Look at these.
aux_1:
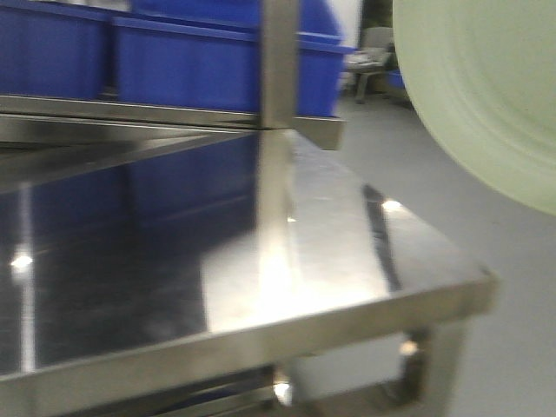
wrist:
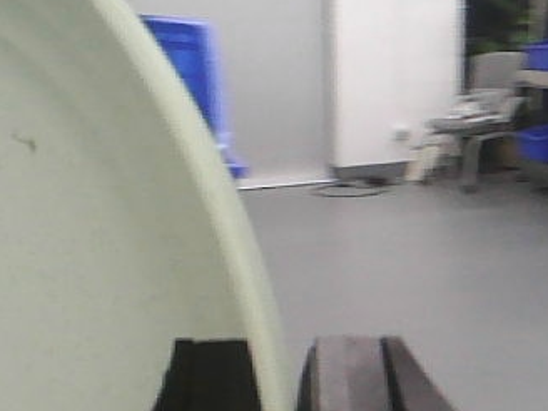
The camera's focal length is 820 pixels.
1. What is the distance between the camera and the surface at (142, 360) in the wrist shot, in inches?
about 5.5 in
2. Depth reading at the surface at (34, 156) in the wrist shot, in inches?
about 5.7 in
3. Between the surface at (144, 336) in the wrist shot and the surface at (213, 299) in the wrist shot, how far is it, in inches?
about 0.8 in
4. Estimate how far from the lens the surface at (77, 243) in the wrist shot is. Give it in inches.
about 5.7 in
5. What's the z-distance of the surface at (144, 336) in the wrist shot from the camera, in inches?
about 5.4 in
